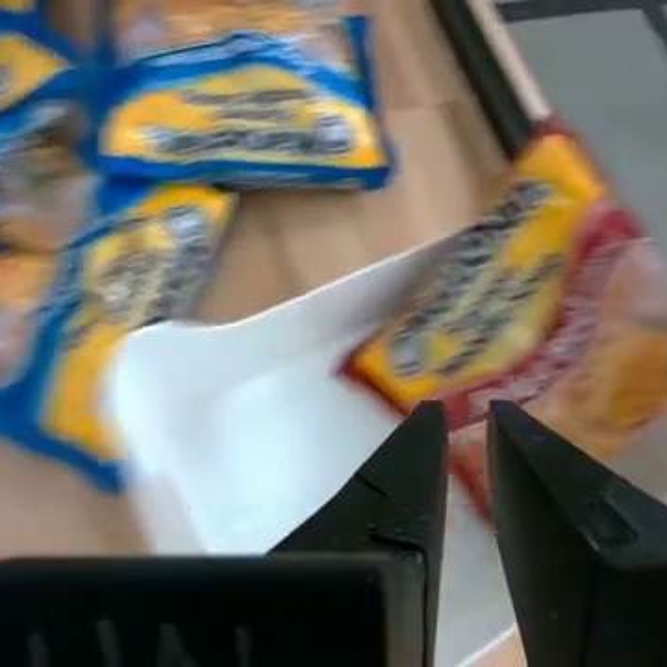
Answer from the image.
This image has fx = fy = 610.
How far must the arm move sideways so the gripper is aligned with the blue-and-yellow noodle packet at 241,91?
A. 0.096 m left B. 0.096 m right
A
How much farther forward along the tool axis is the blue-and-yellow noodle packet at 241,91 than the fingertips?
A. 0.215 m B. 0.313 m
A
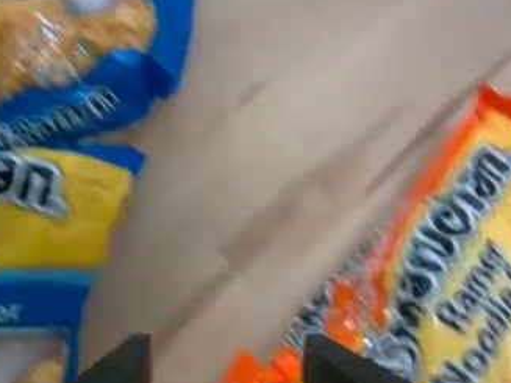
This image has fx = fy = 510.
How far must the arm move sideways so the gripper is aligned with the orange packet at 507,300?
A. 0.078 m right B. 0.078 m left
A
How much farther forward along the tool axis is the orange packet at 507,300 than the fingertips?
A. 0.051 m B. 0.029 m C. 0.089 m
B
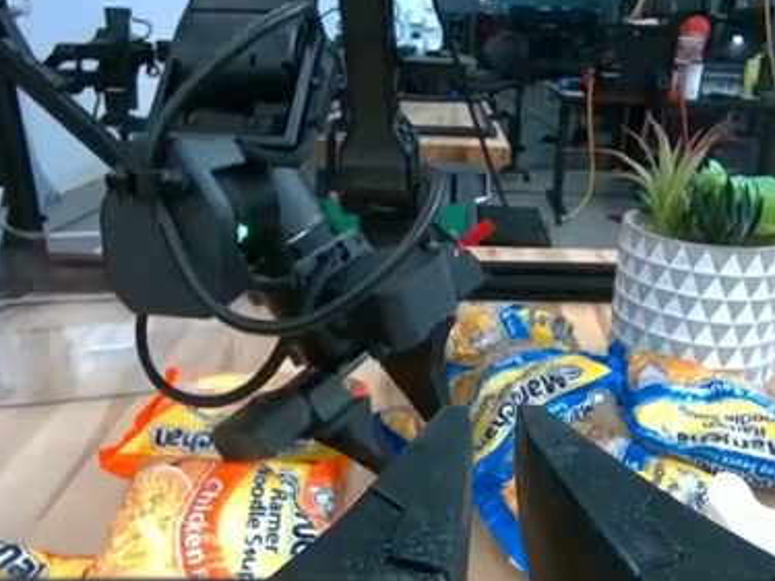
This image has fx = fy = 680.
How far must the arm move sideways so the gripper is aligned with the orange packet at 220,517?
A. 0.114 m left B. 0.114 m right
A
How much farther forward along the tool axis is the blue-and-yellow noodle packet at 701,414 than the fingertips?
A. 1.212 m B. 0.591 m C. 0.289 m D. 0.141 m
C
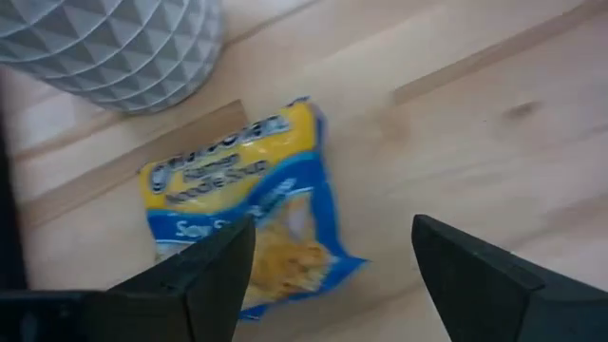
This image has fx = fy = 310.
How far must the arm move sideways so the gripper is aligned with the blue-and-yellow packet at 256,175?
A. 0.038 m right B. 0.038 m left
B
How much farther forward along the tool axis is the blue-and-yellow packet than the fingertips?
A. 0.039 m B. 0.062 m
B
